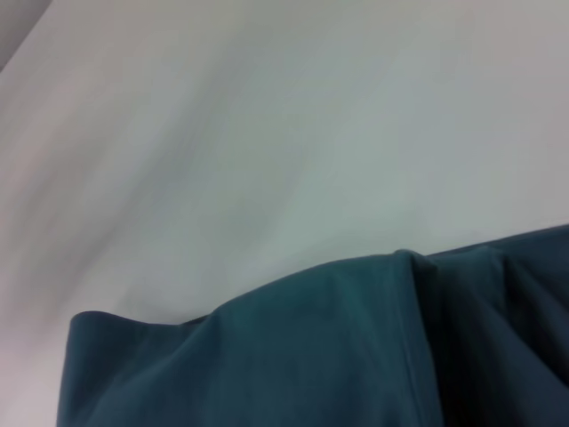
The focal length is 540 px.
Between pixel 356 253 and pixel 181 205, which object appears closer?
pixel 356 253

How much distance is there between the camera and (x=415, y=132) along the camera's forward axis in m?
0.30

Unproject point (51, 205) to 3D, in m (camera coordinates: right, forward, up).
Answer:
(-0.214, 0.487, 0.010)

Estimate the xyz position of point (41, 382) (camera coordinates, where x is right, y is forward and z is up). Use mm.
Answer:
(-171, 376, -115)

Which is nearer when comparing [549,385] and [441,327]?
[549,385]

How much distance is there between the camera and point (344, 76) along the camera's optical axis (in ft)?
1.15

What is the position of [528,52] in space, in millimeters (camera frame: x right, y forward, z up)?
(123, 280, 84)

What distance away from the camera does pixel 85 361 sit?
0.30 meters

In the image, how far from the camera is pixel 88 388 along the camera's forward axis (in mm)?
295

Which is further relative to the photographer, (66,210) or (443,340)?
(66,210)

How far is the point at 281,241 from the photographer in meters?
0.31

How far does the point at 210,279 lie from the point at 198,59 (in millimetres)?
221

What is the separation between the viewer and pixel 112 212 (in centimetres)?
42.6

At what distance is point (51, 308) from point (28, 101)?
1.075 feet

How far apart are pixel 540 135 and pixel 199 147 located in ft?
0.78

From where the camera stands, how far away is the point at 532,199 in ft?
0.79

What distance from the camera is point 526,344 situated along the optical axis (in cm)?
20.4

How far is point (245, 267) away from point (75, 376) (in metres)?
0.11

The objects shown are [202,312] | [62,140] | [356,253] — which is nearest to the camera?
[356,253]

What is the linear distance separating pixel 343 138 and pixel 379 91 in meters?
0.04

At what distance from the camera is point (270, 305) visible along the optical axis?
0.27 metres

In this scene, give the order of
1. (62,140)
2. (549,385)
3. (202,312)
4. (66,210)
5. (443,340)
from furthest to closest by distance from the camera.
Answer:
(62,140) > (66,210) > (202,312) > (443,340) > (549,385)

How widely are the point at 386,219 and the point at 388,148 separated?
4.6 centimetres
